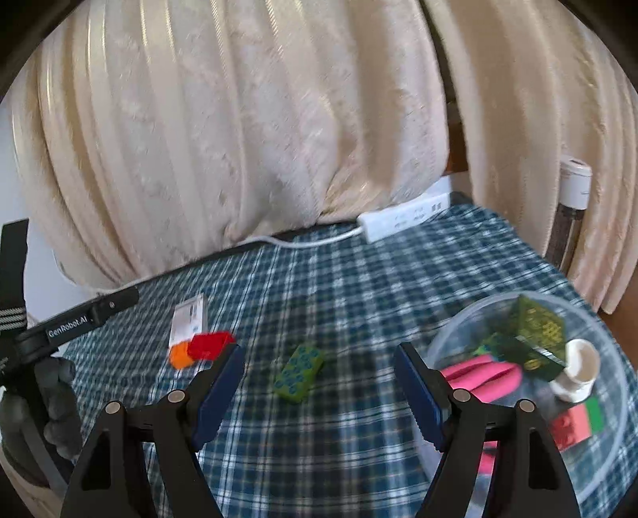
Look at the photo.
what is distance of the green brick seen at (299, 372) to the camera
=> About 23.1 centimeters.
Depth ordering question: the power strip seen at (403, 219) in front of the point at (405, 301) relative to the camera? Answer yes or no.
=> No
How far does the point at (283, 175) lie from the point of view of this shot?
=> It's roughly 37.9 centimeters from the lens.
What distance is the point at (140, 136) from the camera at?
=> It's roughly 34.3 centimeters from the lens.
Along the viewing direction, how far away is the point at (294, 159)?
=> Roughly 36.5 centimeters from the viewpoint.
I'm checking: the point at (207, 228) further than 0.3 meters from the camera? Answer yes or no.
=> Yes
